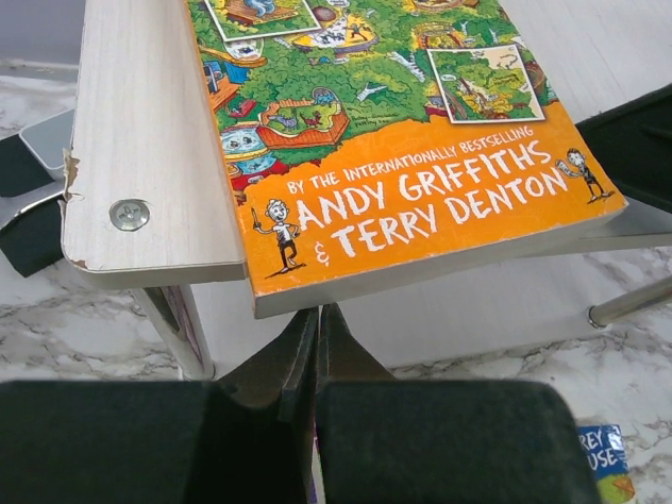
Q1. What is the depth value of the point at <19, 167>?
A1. approximately 47 cm

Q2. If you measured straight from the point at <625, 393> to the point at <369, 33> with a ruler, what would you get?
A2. approximately 60 cm

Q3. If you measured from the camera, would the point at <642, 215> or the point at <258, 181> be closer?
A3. the point at <258, 181>

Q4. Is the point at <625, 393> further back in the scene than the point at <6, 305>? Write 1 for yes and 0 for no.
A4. 1

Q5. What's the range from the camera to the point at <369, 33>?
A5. approximately 16 cm

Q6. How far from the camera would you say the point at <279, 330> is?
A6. approximately 42 cm

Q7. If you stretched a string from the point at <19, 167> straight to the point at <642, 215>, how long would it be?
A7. approximately 58 cm

